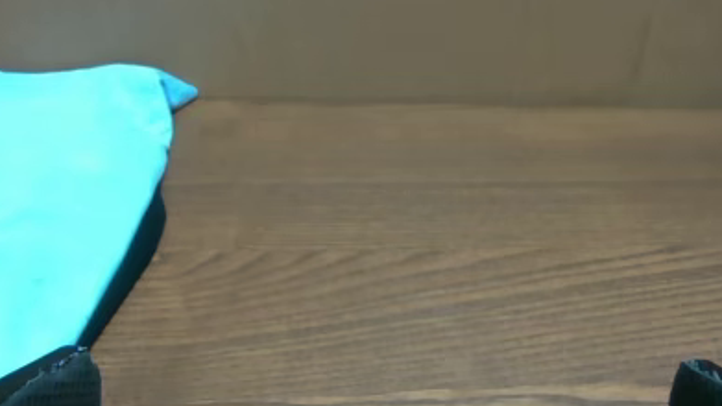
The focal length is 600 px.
Prompt: What depth would a depth sensor at the camera report for the point at (447, 298)?
Response: Roughly 37.4 centimeters.

Prompt: What depth would a depth sensor at the camera report for the point at (54, 235)?
Response: Roughly 38.1 centimeters.

Prompt: What depth would a depth sensor at the camera report for the point at (510, 43)?
Response: Roughly 60.9 centimeters.

Prompt: What depth would a depth sensor at the camera report for the point at (721, 309)?
Response: Roughly 37.4 centimeters.

Prompt: What depth would a depth sensor at the camera report for the point at (449, 117)?
Response: Roughly 60.3 centimeters.

Prompt: What depth would a depth sensor at the camera report for the point at (342, 181)?
Response: Roughly 48.6 centimeters.

